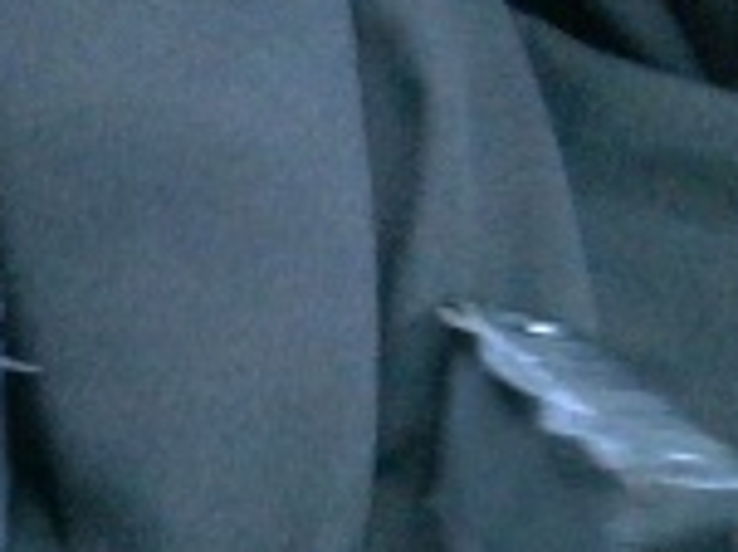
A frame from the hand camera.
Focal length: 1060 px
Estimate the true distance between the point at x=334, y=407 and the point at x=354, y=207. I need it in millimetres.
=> Best guess: 22 millimetres.
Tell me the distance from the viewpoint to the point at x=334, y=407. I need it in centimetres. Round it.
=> It's about 10 centimetres away.
